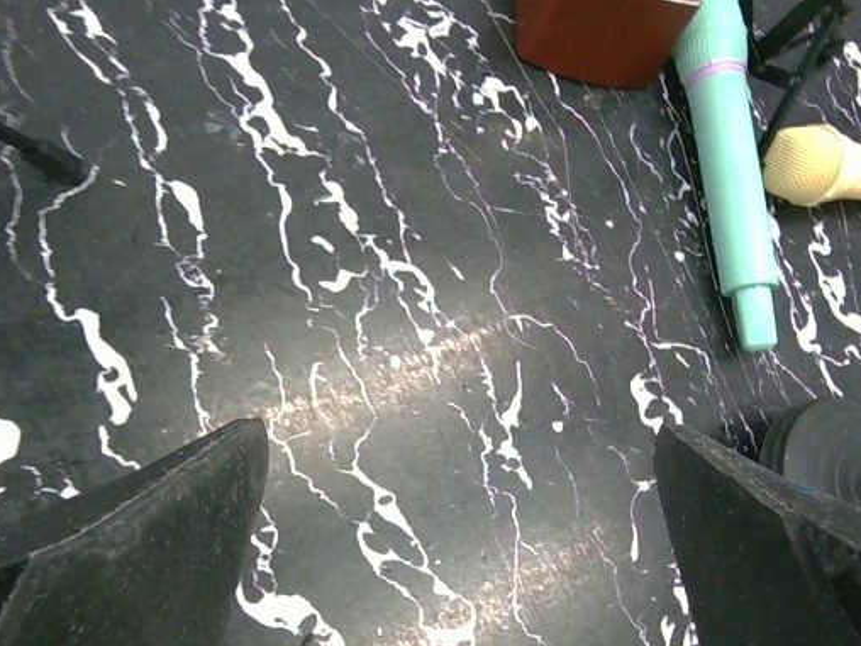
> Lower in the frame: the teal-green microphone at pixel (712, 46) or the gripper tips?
The gripper tips
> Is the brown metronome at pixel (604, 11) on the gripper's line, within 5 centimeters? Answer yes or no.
No
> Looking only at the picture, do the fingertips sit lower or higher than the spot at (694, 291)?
Lower
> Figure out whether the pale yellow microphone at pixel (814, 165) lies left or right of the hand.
right
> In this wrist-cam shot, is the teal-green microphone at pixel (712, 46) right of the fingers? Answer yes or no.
Yes
